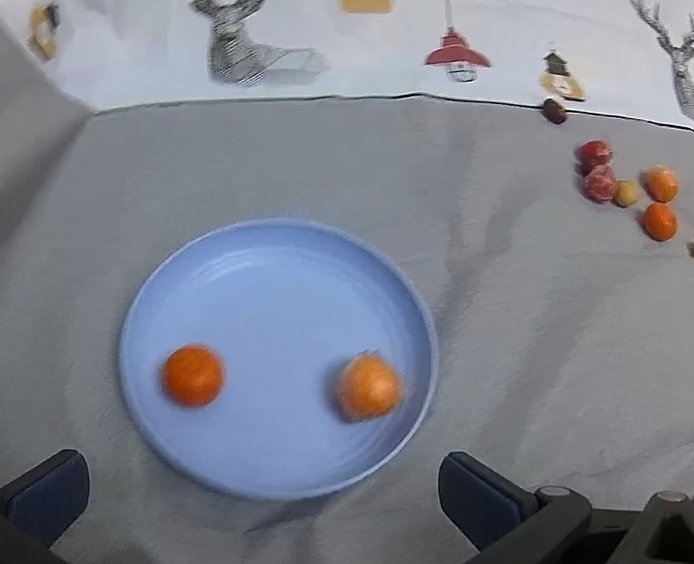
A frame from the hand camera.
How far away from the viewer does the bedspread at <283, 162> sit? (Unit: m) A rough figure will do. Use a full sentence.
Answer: From the lens, the bedspread at <283, 162> is about 0.47 m away.
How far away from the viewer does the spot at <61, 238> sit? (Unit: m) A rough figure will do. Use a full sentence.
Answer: From the lens, the spot at <61, 238> is about 0.38 m away.
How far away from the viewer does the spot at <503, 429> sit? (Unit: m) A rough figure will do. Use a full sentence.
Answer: From the lens, the spot at <503, 429> is about 0.34 m away.
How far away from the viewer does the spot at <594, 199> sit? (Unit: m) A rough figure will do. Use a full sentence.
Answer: From the lens, the spot at <594, 199> is about 0.50 m away.
